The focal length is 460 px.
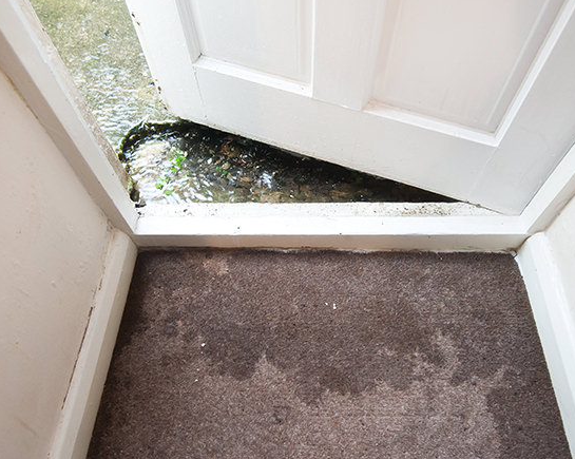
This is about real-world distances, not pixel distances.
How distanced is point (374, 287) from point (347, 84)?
496 millimetres

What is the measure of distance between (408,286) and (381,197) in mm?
280

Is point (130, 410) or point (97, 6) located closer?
point (130, 410)

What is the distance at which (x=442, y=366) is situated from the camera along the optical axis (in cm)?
105

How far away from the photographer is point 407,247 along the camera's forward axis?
3.91 ft

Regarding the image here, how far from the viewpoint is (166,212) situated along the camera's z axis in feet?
4.06

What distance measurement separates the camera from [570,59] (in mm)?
803

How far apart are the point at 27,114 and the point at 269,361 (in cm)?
71

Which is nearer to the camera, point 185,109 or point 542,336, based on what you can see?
point 542,336

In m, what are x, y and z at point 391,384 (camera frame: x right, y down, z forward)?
(0.24, 0.35, 1.04)

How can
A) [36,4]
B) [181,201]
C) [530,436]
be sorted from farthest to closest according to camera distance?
[36,4], [181,201], [530,436]

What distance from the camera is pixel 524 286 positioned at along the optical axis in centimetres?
114

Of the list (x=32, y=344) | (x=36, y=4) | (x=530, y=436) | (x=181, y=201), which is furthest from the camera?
(x=36, y=4)

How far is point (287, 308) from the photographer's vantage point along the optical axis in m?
1.13

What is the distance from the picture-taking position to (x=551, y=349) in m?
1.03

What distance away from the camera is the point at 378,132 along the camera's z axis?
1109 millimetres

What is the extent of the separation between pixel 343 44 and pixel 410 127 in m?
0.25

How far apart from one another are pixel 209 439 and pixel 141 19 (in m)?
1.00

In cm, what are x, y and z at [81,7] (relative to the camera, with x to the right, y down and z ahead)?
(-76, -82, 167)

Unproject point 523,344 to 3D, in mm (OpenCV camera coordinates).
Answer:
(549, 267, 1074)

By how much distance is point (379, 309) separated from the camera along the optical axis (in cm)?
113

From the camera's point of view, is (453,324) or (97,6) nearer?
(453,324)

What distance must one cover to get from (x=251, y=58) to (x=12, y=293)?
736 millimetres
